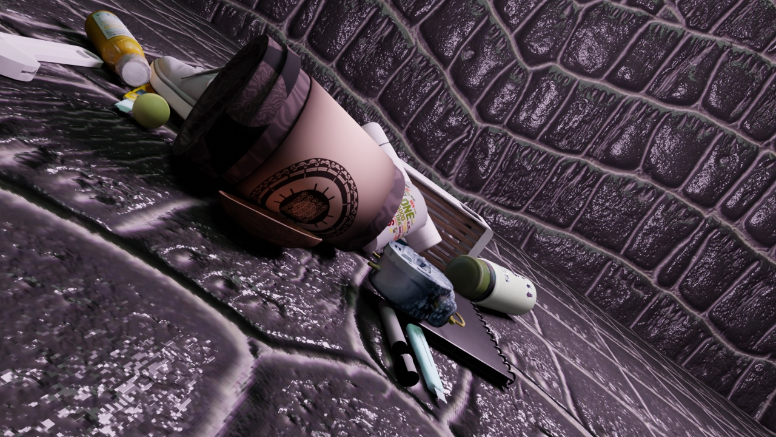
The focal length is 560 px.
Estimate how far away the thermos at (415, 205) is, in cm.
90.6
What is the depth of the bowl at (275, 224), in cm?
55.5
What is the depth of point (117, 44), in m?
0.75
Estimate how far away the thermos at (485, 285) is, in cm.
95.1
